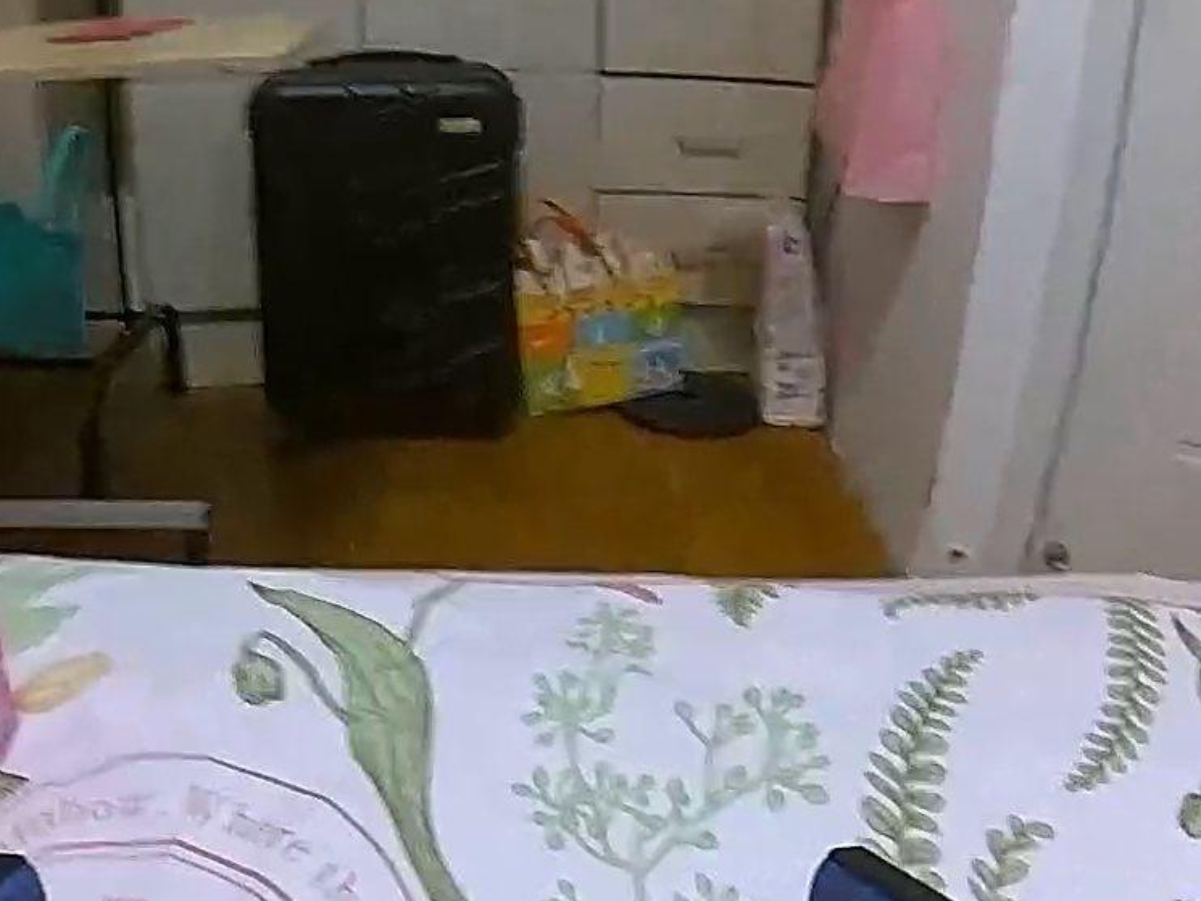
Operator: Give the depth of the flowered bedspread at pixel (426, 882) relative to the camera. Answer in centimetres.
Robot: 43
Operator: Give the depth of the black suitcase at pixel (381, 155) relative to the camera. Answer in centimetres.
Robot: 150
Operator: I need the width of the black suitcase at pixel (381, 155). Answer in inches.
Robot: 14
